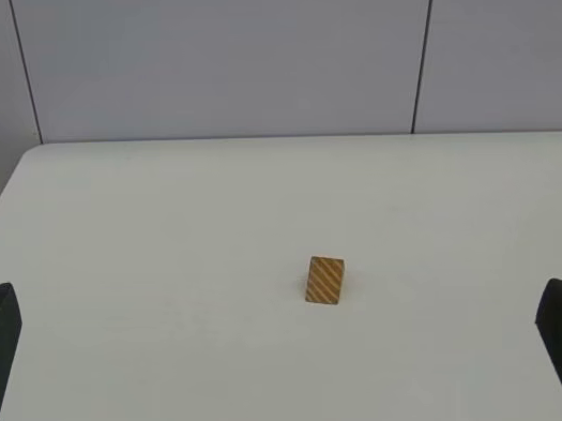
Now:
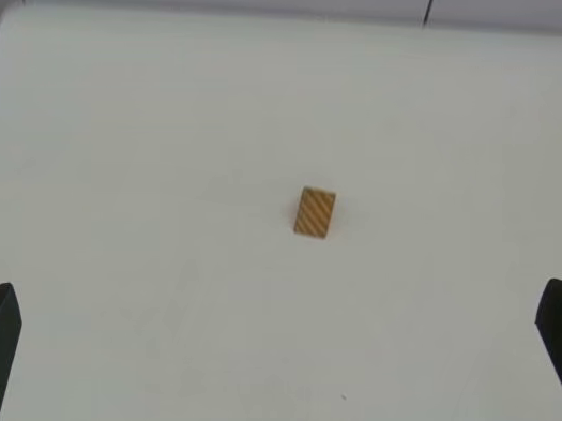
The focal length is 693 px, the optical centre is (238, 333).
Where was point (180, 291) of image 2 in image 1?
[194, 359]
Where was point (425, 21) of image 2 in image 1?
[413, 133]
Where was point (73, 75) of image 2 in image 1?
[86, 193]
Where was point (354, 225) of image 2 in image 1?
[366, 292]
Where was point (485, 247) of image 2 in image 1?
[501, 301]
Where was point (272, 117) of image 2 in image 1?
[276, 211]
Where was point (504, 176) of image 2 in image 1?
[509, 241]
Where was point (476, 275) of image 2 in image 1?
[497, 325]
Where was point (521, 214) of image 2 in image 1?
[533, 271]
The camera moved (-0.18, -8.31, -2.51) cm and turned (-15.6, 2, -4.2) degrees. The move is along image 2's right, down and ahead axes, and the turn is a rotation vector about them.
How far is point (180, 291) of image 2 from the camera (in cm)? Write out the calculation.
In image 1: (194, 359)
Lens distortion: small
Corrected for the turn = (194, 359) rotated by (15.6, -2, 4.2) degrees = (173, 163)
Shift in y = 163 − 291 = -128 px
Pixels from centre = 163 − 333 = -170 px
Depth = (focal length × move down − pixels from centre × move ahead) / shift = (693 × (-8.31) − (-170) × (-2.51)) / (-128) = (-5758.83 − 426.7) / (-128) = -6185.53 / (-128) = 48.3 cm
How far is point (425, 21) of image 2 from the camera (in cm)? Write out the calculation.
In image 1: (413, 133)
Lens distortion: small
Corrected for the turn = (413, 133) rotated by (15.6, -2, 4.2) degrees = (431, -77)
Shift in y = -77 − 21 = -98 px
Pixels from centre = -77 − 333 = -410 px
Depth = (focal length × move down − pixels from centre × move ahead) / shift = (693 × (-8.31) − (-410) × (-2.51)) / (-98) = (-5758.83 − 1029.1) / (-98) = -6787.93 / (-98) = 69.3 cm
